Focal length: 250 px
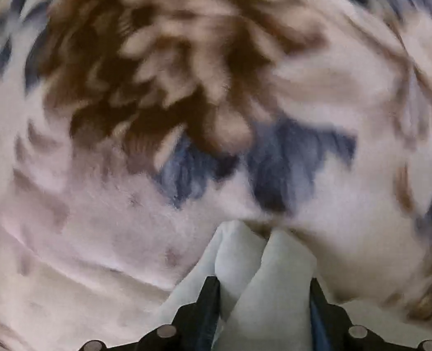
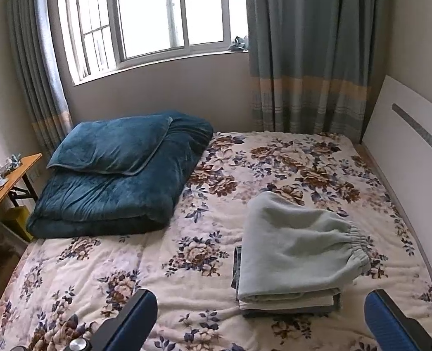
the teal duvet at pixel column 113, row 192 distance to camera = 37 inches
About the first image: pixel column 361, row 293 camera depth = 5 inches
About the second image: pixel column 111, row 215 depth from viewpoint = 35 inches
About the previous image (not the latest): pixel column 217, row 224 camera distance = 5 inches
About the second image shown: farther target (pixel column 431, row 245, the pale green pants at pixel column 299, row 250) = pixel column 431, row 245
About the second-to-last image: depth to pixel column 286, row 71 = 5 inches
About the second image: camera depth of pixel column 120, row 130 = 46 inches
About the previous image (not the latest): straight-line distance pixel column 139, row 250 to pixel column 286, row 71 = 5 inches
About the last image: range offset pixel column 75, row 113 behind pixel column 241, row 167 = 21 inches
